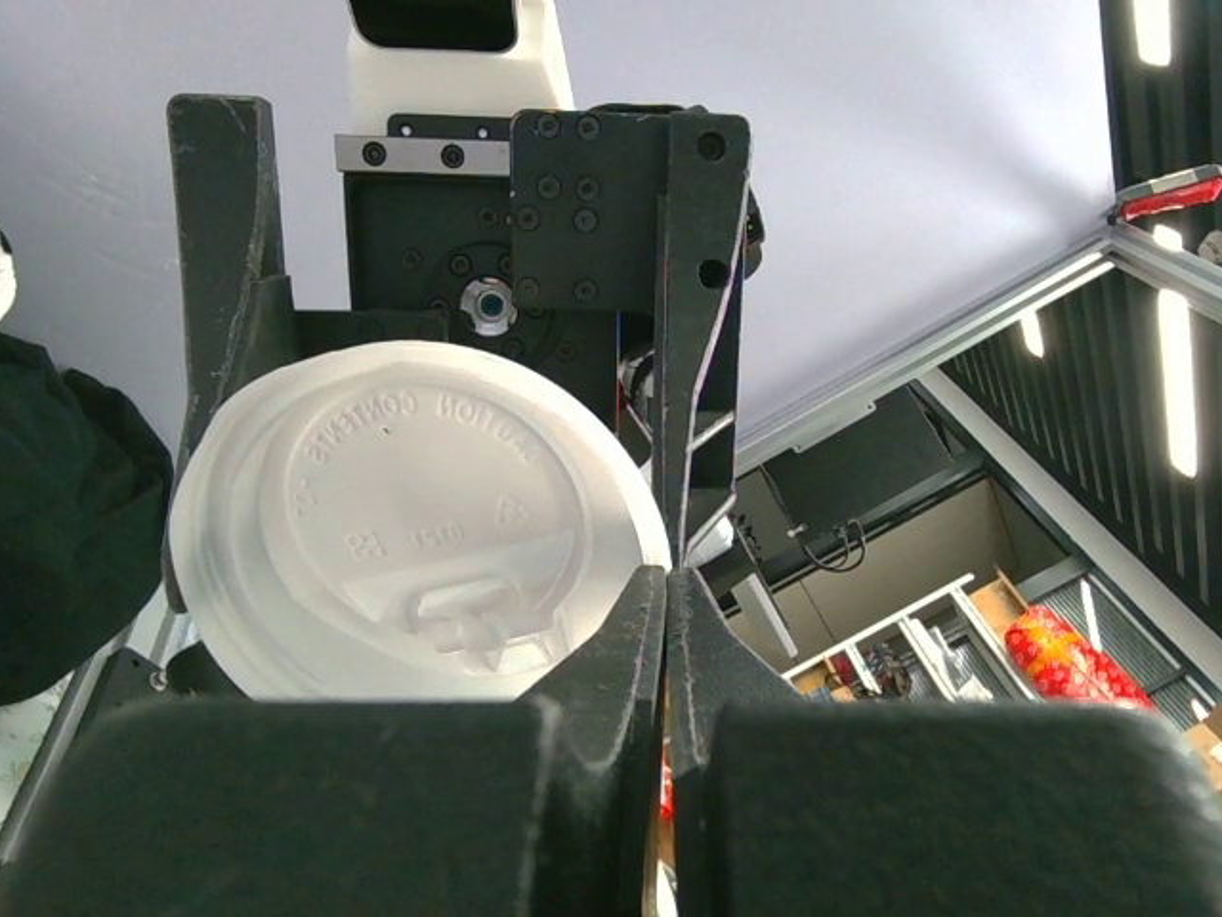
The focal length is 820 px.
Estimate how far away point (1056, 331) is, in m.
3.91
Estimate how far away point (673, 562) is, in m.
0.16
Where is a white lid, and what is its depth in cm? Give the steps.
Pixel: (417, 516)
Endpoints: (170, 520), (661, 520)
Apparent size = 661 − 170 = 491 px
Physical size ≈ 9.0 cm
Depth = focal length × physical size / apparent size = 820 × 9.0 / 491 = 15.0 cm
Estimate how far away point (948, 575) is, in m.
4.58
